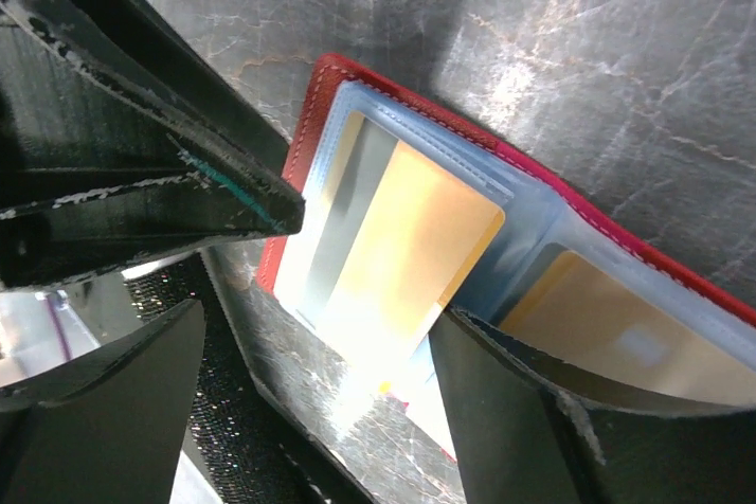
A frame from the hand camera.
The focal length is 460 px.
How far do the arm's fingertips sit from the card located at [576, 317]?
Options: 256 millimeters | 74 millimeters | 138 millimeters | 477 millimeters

74 millimeters

